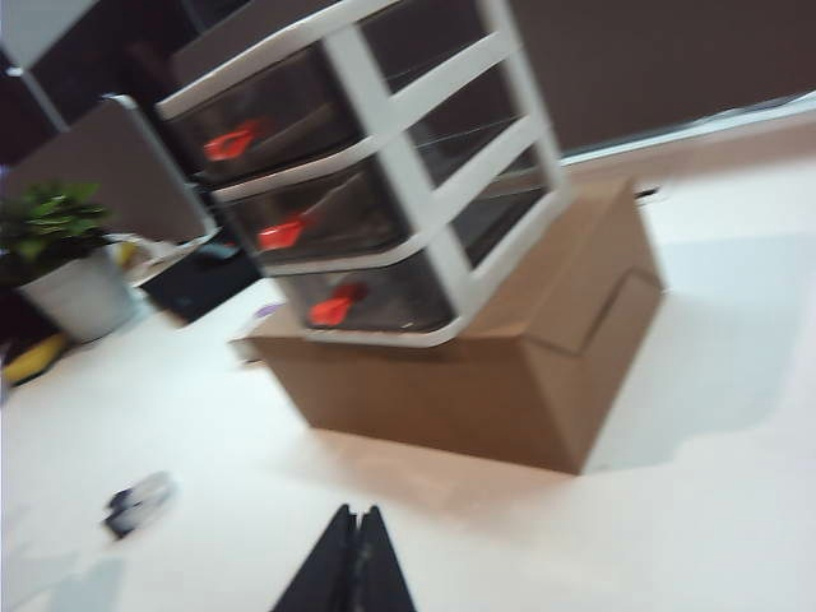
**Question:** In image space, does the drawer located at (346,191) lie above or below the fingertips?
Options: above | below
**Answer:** above

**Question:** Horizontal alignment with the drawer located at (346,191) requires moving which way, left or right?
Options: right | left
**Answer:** left

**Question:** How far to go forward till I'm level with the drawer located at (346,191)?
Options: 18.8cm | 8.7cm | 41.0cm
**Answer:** 18.8cm

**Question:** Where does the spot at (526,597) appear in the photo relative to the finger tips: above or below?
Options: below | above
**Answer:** below

